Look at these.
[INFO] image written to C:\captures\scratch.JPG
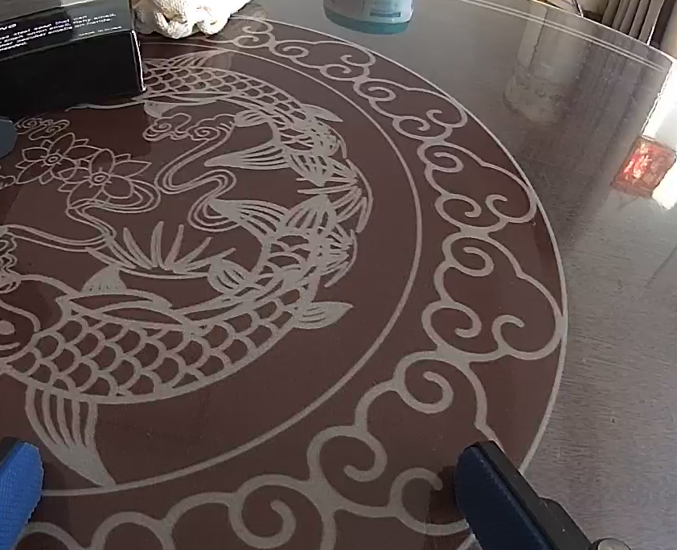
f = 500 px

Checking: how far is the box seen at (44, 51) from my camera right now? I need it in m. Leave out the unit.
0.165
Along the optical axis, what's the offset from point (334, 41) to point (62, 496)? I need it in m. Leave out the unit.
-0.165
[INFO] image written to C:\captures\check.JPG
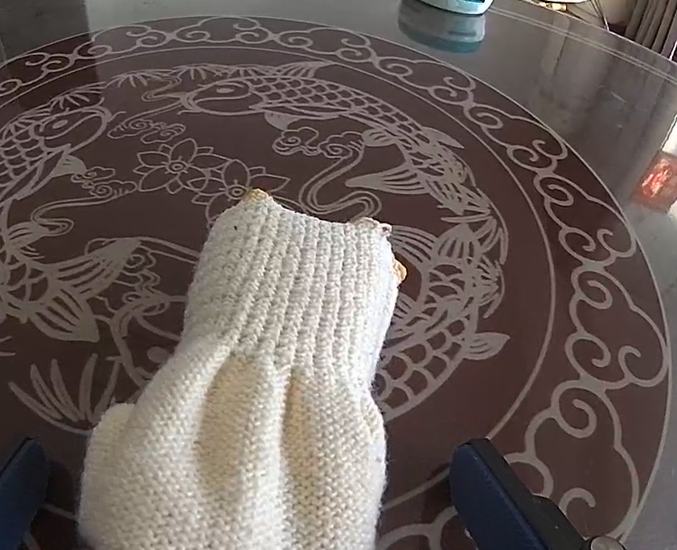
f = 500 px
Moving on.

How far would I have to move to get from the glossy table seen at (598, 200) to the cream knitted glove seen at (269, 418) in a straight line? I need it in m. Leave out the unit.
0.188
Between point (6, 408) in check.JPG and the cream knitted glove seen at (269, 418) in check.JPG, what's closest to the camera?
cream knitted glove seen at (269, 418) in check.JPG
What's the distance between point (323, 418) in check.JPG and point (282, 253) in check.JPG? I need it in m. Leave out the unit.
0.041
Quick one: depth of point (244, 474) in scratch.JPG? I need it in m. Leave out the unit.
0.108
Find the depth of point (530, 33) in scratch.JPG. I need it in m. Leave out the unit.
0.332
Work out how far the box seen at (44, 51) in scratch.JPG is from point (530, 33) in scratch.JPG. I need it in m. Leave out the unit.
0.332
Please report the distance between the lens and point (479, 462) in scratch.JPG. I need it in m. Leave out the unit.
0.104
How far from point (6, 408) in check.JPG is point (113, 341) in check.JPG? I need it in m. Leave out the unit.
0.036
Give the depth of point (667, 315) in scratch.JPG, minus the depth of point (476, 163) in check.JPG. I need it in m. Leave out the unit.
-0.036
